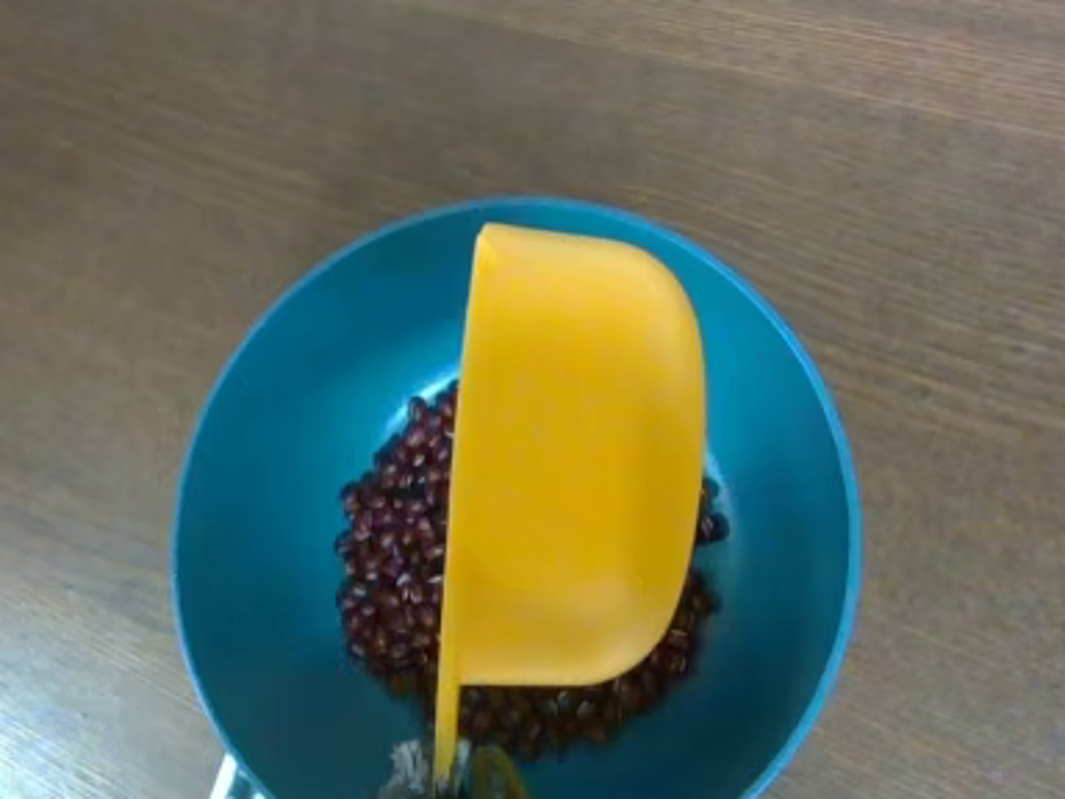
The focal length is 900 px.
Assuming x increases rightward, does the bowl @ column 353, row 342 have a larger x-coordinate than the image's centre pixel?
no
If you ran np.fliplr on the photo, which side would the bowl @ column 353, row 342 appear on, left or right?
right
